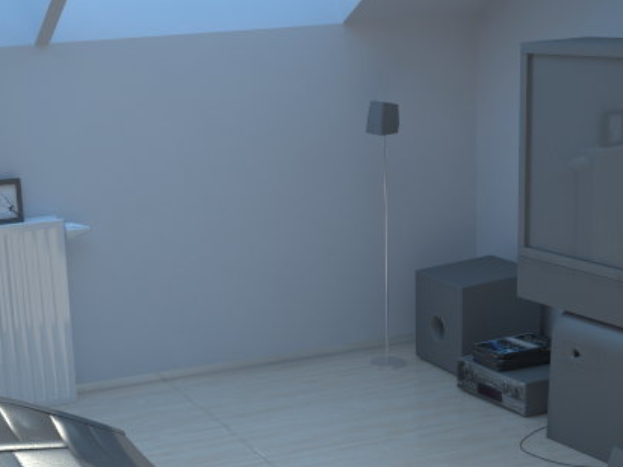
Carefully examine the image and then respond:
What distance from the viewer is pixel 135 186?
5744 millimetres

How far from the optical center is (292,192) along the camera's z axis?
6.07 meters

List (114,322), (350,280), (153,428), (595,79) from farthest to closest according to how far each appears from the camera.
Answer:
(350,280) → (114,322) → (153,428) → (595,79)

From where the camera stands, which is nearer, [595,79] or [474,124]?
[595,79]

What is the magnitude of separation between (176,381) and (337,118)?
1382 millimetres

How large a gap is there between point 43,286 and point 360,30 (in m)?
1.82

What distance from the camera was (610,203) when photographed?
474 cm

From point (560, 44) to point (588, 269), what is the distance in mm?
795

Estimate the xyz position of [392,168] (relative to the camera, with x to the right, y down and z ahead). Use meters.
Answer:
(0.37, -0.29, 6.26)

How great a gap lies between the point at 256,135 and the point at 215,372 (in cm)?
108

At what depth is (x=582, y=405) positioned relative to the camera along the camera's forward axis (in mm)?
4896

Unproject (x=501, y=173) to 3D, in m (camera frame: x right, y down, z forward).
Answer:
(0.86, -0.27, 6.27)

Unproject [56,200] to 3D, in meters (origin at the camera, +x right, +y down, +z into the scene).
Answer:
(-1.07, -0.14, 5.61)

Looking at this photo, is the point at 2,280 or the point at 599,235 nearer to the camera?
the point at 599,235

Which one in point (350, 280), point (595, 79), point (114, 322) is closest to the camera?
point (595, 79)

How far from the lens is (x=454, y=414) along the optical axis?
212 inches

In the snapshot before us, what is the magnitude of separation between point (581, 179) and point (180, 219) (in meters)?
1.82

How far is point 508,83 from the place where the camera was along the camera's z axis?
615cm

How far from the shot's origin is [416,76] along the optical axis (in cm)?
624

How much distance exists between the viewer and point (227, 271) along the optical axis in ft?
19.7

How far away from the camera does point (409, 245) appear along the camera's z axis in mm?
6367

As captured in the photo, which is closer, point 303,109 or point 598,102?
point 598,102

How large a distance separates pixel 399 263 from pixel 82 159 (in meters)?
1.63
